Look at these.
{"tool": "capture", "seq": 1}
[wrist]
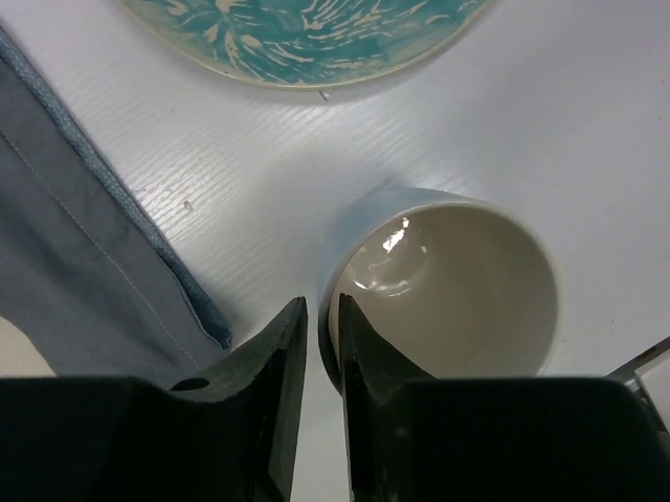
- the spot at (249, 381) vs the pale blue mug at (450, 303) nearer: The spot at (249, 381)
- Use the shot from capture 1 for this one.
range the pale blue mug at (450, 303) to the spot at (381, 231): 51 mm
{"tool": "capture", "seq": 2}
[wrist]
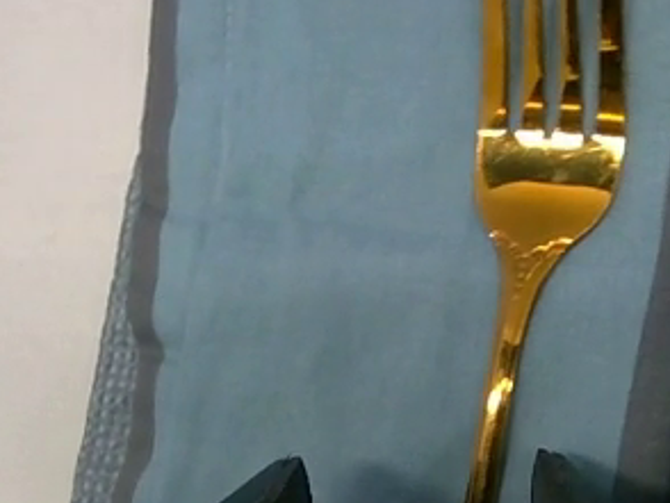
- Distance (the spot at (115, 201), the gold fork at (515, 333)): 98 mm
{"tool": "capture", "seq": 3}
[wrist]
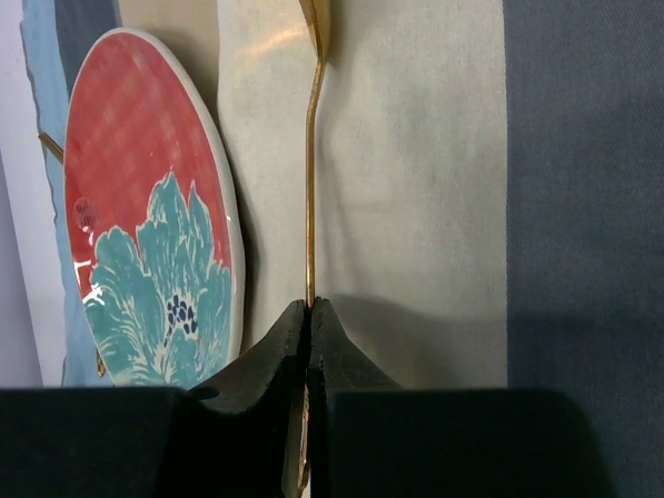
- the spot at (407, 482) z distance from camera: 30 mm
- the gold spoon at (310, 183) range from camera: 144 mm
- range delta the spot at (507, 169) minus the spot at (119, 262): -185 mm
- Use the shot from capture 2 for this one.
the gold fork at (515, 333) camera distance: 145 mm
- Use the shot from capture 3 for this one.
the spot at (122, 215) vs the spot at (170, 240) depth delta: 39 mm
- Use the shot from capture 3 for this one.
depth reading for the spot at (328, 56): 136 mm
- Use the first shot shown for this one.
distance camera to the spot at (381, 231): 216 mm
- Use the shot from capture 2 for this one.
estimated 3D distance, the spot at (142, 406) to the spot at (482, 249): 78 mm
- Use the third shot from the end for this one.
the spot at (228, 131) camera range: 209 mm
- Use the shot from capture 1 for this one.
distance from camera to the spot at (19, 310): 217 mm
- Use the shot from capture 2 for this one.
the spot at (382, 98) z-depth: 167 mm
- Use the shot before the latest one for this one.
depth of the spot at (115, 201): 203 mm
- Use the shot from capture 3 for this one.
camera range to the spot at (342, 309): 150 mm
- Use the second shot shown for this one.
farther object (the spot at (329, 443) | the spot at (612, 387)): The spot at (329, 443)
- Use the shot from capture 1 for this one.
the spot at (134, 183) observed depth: 211 mm
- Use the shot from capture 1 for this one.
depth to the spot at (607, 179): 234 mm
